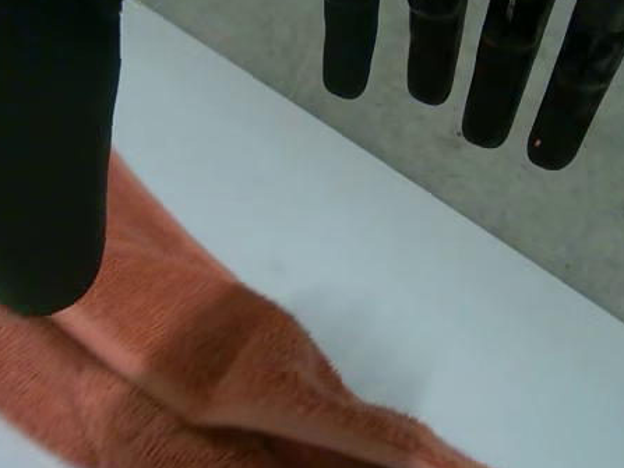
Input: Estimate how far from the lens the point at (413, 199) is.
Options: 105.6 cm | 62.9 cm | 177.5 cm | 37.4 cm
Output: 62.9 cm
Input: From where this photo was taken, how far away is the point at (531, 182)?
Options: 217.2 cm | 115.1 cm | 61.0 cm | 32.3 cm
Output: 61.0 cm
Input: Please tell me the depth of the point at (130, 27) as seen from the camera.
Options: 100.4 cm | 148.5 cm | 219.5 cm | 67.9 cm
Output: 67.9 cm
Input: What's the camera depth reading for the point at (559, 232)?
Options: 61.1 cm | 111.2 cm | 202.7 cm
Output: 61.1 cm
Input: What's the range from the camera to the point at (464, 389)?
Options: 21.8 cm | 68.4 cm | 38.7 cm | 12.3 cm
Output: 38.7 cm
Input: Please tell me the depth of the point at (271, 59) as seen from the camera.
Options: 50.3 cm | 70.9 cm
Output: 70.9 cm
